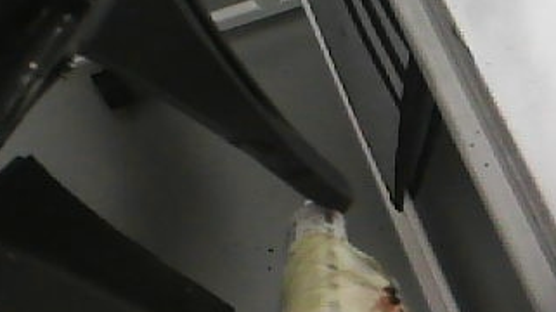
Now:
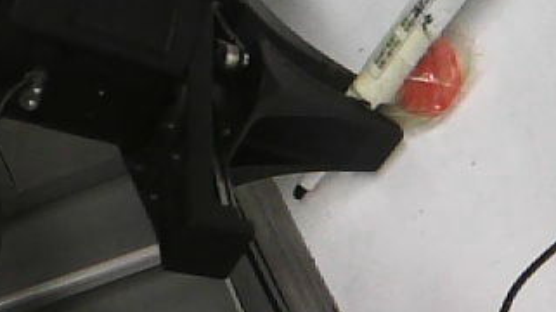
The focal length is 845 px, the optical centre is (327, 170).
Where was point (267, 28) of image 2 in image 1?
out of view
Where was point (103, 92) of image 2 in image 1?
moved
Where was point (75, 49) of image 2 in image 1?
moved
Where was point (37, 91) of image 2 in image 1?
moved
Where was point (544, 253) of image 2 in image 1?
out of view
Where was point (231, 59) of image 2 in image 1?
out of view
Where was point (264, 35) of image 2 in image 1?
out of view
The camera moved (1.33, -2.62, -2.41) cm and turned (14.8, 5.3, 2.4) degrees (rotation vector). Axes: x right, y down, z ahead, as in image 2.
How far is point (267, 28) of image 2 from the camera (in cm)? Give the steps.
In image 1: out of view, so can't triangulate
Estimated depth ≈ 26.3 cm
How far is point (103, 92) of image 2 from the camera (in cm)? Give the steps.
In image 1: it moved, so can't triangulate
Estimated depth ≈ 24.5 cm
